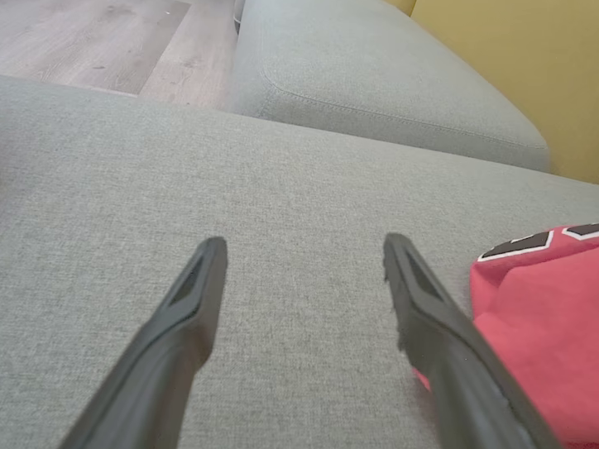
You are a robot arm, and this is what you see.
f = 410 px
- measured depth of point (69, 164) (meters): 0.27
- wood floor in view: Yes
- 3D distance between point (121, 20) and point (167, 1) (meters): 0.49
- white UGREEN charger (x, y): Not in the image
